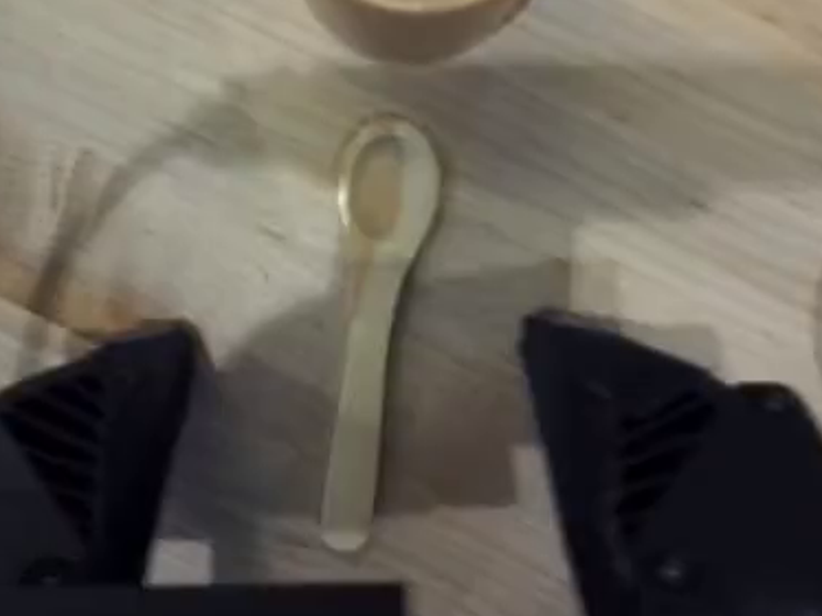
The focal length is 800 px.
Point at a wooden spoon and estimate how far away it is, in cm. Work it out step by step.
Pixel: (390, 166)
Edge pixels: (373, 517), (391, 117)
Apparent span = sqrt((391 - 373)^2 + (517 - 117)^2) = 400 px
True span ≈ 10.3 cm
Depth = focal length * true span / apparent span = 800 * 10.3 / 400 = 20.6 cm
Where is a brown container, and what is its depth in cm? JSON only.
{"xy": [409, 14], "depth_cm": 14.5}
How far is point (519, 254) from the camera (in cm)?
20.3
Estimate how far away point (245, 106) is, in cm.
20.2
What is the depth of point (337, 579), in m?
0.22
